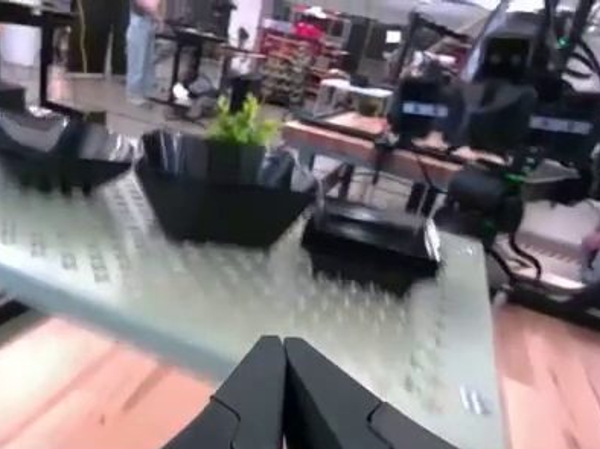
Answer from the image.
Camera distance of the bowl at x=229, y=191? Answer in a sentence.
The bowl at x=229, y=191 has a depth from the camera of 23 centimeters.
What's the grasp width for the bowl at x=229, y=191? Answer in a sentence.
Measured across, the bowl at x=229, y=191 comes to 8 centimeters.
